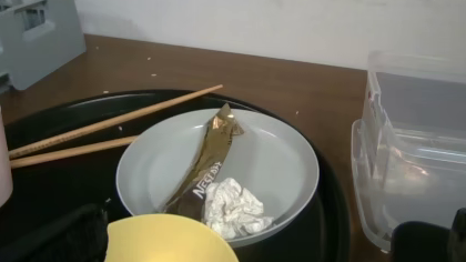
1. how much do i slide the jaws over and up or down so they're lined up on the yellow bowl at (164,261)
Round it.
Left: 0.08 meters, down: 0.14 meters
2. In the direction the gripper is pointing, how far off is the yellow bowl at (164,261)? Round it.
About 0.10 meters
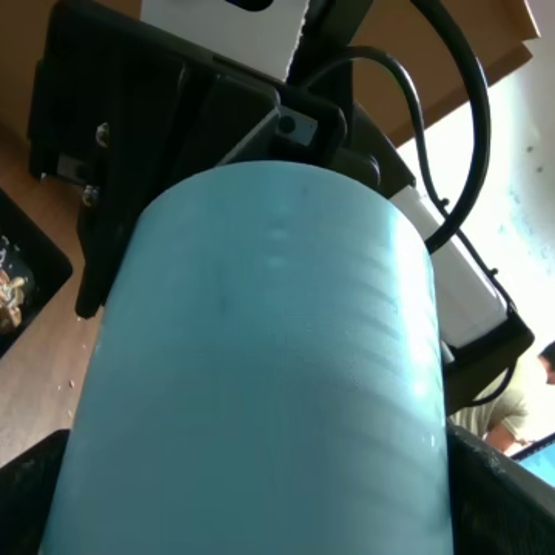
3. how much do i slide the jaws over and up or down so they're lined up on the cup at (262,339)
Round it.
Right: 0.00 meters, up: 0.03 meters
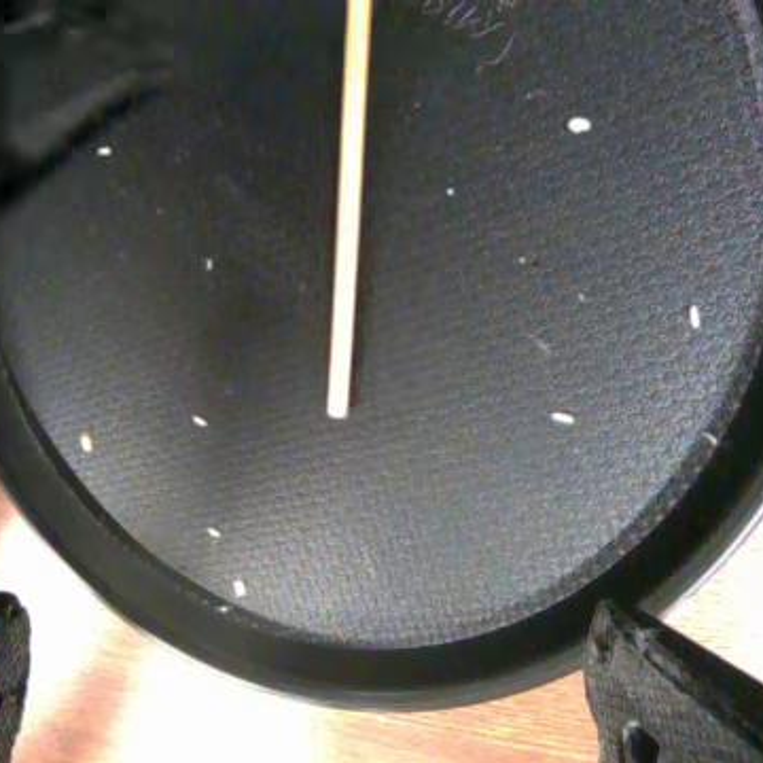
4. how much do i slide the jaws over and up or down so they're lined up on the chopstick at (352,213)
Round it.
Right: 0.02 meters, up: 0.02 meters
